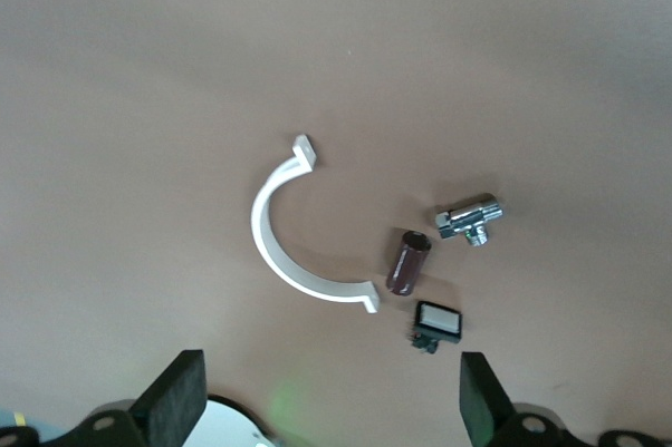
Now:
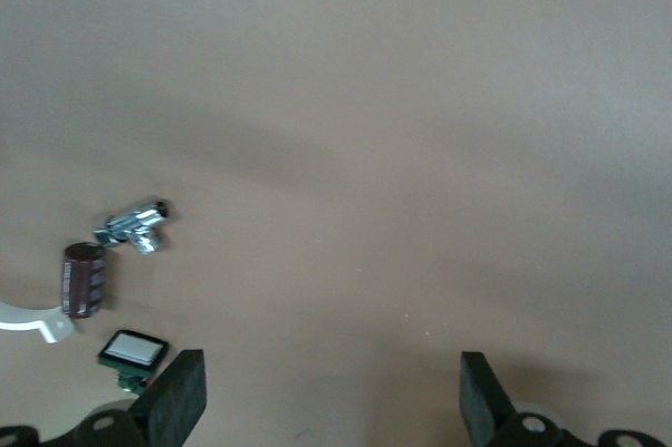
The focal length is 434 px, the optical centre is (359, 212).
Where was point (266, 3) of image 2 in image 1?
[661, 24]
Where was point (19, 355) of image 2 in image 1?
[324, 317]
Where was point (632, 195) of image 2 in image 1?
out of view
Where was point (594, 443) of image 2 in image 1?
on the gripper
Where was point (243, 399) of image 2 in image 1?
[516, 357]
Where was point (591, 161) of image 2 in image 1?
out of view
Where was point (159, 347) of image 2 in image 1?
[457, 316]
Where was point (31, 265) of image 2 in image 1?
[354, 249]
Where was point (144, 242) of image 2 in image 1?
[480, 235]
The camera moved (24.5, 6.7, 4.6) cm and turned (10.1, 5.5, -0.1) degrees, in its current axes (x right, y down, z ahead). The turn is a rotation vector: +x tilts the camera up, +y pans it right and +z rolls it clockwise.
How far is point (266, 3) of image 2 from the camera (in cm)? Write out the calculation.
Same point in image 1: (661, 24)
Lens distortion: small
With the camera's turn undone = (661, 24) rotated by (-10.1, -5.5, 0.1) degrees = (589, 117)
Parallax in x = 589 - 266 = 323 px
Pixels from centre = 589 - 359 = 230 px
Depth = (focal length × move right - pixels from centre × move ahead) / parallax = (434 × 24.5 - 230 × 4.6) / 323 = (10633 - 1058) / 323 = 9575 / 323 = 29.6 cm
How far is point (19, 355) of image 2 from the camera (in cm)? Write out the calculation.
Same point in image 1: (324, 317)
Lens distortion: small
With the camera's turn undone = (324, 317) rotated by (-10.1, -5.5, 0.1) degrees = (278, 404)
Parallax in x = 278 - 19 = 259 px
Pixels from centre = 278 - 359 = -81 px
Depth = (focal length × move right - pixels from centre × move ahead) / parallax = (434 × 24.5 - (-81) × 4.6) / 259 = (10633 - (-372.6)) / 259 = 11005.6 / 259 = 42.5 cm
